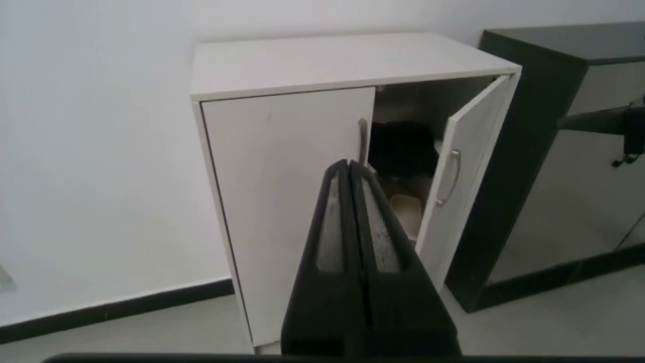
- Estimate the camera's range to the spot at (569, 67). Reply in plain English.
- About 21.0 inches.
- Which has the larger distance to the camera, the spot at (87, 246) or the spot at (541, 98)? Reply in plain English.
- The more distant is the spot at (87, 246).
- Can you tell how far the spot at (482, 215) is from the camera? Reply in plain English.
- The depth is 30.9 inches.
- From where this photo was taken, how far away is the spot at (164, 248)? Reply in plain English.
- Maybe 30.7 inches.
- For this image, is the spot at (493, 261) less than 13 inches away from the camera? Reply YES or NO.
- NO.
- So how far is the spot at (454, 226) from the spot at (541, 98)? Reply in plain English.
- Roughly 10.9 inches in a straight line.
